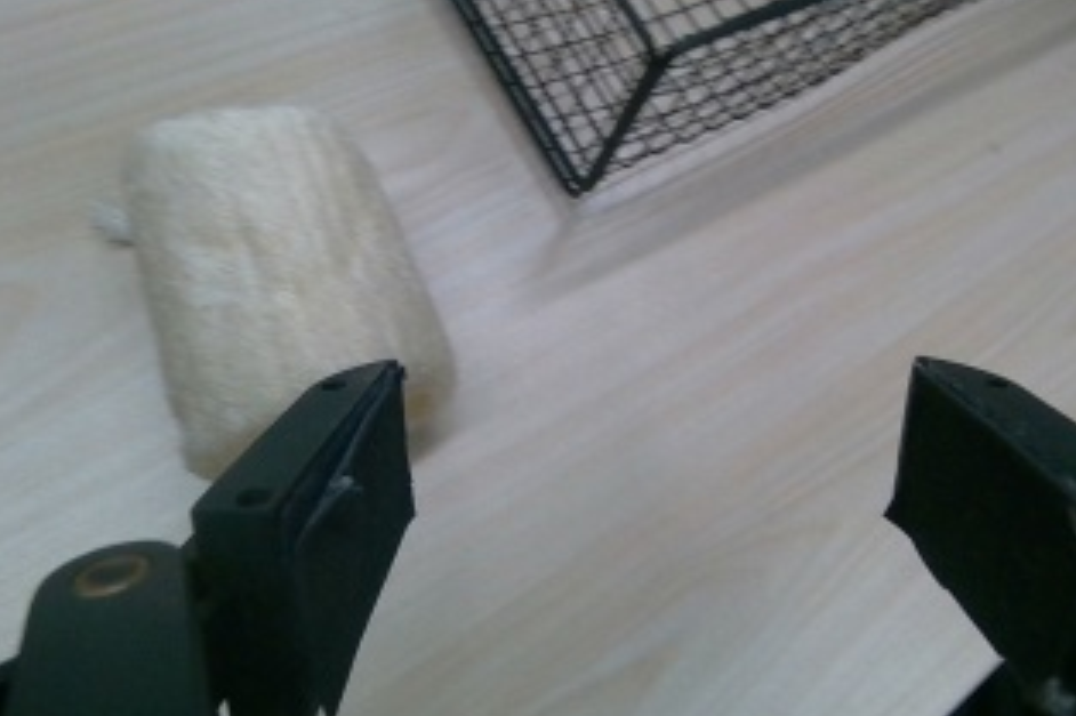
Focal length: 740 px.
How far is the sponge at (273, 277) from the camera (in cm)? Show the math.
Physical size ≈ 5.8 cm
Endpoints: (149, 310), (404, 244)
Apparent size = sqrt((404 - 149)^2 + (310 - 244)^2) = 263 px
Distance = focal length * physical size / apparent size = 740 * 5.8 / 263 = 16.3 cm
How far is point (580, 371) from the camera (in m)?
0.233
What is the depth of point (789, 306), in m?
0.261
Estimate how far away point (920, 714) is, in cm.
23.3
